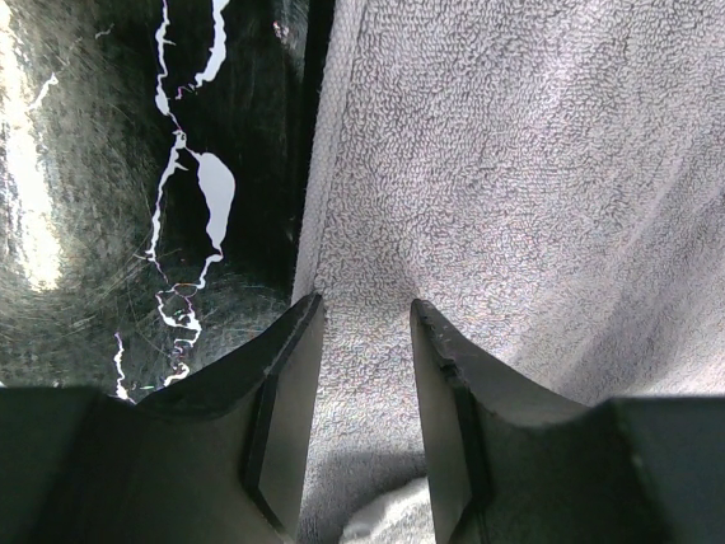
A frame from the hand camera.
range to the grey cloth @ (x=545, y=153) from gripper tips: 7.1 centimeters
